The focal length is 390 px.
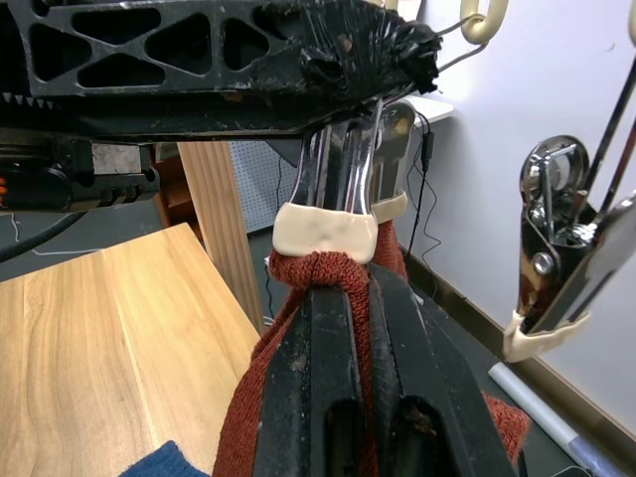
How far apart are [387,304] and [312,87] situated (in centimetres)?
4.7

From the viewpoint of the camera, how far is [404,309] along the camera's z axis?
75 millimetres

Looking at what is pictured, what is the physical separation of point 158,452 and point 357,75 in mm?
280

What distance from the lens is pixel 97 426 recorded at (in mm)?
283

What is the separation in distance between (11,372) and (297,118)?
38.2 cm

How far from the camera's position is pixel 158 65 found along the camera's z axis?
0.250 feet

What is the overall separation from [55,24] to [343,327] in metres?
0.081

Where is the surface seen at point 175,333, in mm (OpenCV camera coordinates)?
(-130, 91, 353)

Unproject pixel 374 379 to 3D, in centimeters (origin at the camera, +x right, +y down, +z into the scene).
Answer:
(1.0, 2.5, 6.6)

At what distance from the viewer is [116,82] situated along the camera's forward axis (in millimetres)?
80

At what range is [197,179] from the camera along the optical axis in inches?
15.50

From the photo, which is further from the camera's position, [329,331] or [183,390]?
[183,390]

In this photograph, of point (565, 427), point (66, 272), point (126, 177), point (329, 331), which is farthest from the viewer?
point (565, 427)

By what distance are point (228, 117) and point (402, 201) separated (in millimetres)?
68

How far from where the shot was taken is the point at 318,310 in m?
0.074

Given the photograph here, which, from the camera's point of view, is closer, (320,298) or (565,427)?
(320,298)

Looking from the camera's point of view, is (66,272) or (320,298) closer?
(320,298)

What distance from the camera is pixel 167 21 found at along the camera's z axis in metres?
0.075

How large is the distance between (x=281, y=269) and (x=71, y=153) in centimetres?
6.9

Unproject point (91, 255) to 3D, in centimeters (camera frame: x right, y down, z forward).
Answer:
(-27.9, 2.7, 47.6)

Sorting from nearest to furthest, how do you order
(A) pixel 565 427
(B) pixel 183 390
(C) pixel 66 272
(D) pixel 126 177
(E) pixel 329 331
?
(E) pixel 329 331 < (D) pixel 126 177 < (B) pixel 183 390 < (C) pixel 66 272 < (A) pixel 565 427

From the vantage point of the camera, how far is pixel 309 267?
3.27 inches

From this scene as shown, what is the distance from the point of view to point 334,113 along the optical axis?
0.289ft
